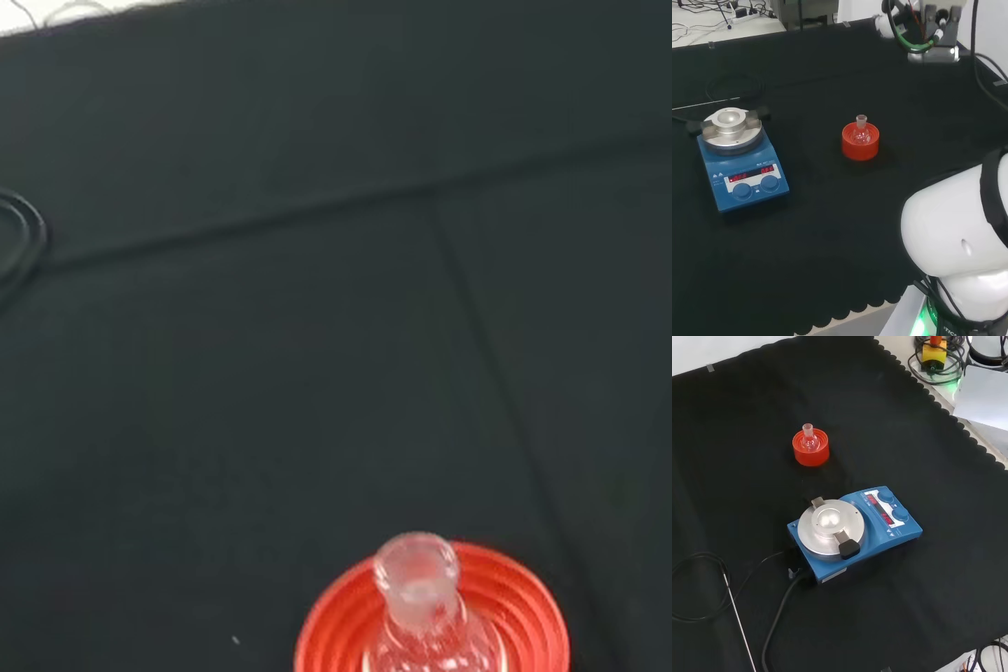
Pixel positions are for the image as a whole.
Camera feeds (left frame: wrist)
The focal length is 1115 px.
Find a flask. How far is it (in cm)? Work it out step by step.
Position in the image: (424, 649)
Endpoints: (377, 635), (497, 635)
Apparent size = 497 − 377 = 120 px
Physical size ≈ 4.2 cm
Depth = focal length × physical size / apparent size = 1115 × 4.2 / 120 = 39.0 cm
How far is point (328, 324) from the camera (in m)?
0.59
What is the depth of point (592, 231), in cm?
62.0
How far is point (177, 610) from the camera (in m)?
0.47
